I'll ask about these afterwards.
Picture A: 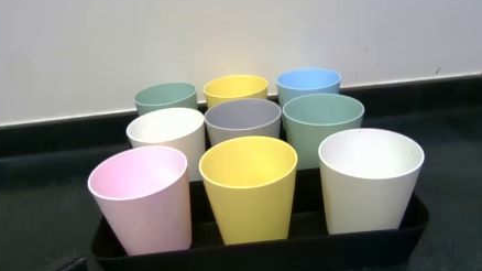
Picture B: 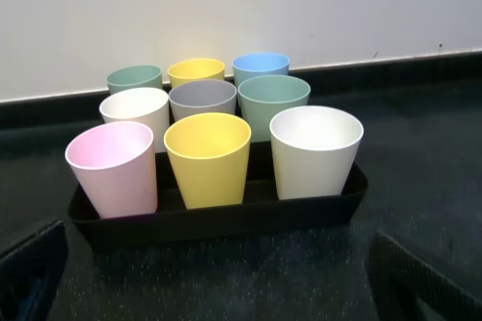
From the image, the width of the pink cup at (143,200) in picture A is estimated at 3 in.
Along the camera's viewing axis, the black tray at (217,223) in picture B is 11 in out.
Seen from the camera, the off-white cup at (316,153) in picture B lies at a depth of 9 in.
